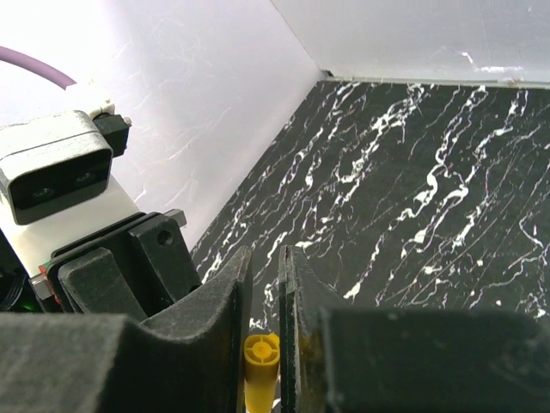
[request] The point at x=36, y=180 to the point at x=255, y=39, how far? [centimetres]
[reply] 68.9 cm.
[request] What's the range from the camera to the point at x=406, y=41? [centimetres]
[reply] 60.4 cm.
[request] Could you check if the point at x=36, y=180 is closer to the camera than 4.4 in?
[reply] No.
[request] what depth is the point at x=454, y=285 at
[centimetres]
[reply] 40.3 cm.
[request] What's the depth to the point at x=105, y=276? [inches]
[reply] 6.6 in.
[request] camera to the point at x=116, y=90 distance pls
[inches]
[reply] 25.3 in.
